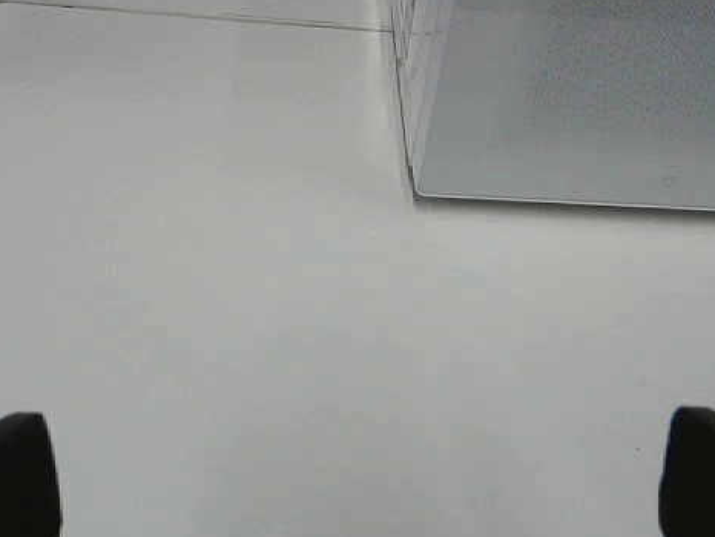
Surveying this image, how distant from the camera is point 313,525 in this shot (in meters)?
0.346

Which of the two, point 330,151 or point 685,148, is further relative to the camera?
point 330,151

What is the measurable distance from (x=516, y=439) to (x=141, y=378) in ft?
0.639

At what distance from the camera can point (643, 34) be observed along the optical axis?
0.407 m

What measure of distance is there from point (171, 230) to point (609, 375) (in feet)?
0.894

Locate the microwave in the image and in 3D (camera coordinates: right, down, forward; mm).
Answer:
[639, 72], at (157, -109, 424)

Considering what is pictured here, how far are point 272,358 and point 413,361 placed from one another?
0.077 metres

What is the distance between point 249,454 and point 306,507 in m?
0.039

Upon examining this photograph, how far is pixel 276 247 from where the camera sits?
468 millimetres

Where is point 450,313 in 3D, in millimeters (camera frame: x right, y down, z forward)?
(54, 26, 441)

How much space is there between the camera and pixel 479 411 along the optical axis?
15.59 inches

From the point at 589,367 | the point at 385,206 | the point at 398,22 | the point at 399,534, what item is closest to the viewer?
the point at 399,534

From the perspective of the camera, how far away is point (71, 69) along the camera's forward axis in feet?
1.917

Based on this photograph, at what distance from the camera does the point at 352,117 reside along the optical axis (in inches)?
22.43

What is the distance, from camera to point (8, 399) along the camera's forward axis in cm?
37.9

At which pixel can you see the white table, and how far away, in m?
(180, 286), 0.440 m

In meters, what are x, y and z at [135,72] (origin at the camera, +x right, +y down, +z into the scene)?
(-0.171, -0.151, 0.588)

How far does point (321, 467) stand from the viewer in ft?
1.202

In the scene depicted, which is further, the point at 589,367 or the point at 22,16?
the point at 22,16
